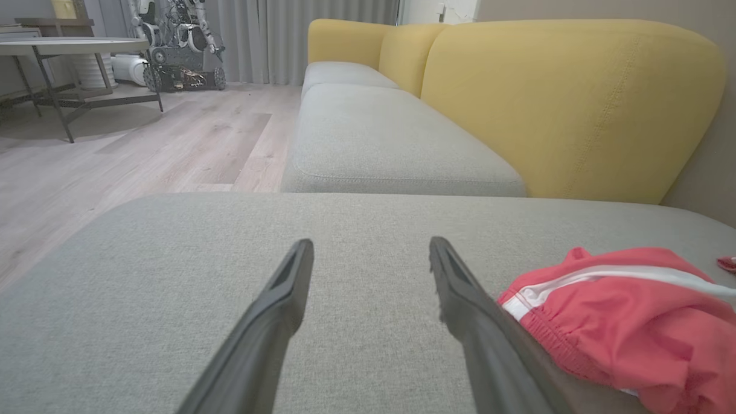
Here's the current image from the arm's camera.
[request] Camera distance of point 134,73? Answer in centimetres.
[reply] 272 cm.
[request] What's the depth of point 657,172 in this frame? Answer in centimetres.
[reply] 63 cm.
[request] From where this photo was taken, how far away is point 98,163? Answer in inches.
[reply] 52 in.
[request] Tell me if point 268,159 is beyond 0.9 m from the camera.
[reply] Yes.
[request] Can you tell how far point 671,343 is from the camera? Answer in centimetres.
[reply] 17 cm.
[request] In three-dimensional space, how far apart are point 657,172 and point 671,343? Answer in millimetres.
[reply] 666 mm.
